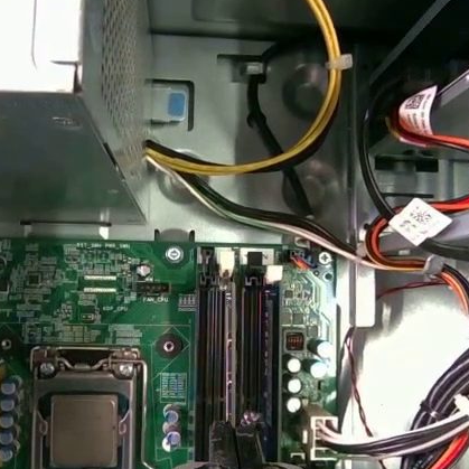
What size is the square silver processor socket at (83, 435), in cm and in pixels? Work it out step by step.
Actual span: about 3.2 cm
Edge pixels: (83, 395), (83, 467)
Span in pixels = 467 - 395 = 72 px
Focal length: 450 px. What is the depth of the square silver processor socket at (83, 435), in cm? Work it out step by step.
Depth = focal length * actual span / span in pixels = 450 * 3.2 / 72 = 20.0 cm
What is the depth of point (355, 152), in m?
0.225
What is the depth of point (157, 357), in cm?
20.9
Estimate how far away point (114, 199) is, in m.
0.158
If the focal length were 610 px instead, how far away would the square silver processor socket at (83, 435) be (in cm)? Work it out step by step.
Depth = focal length * actual span / span in pixels = 610 * 3.2 / 72 = 27.1 cm
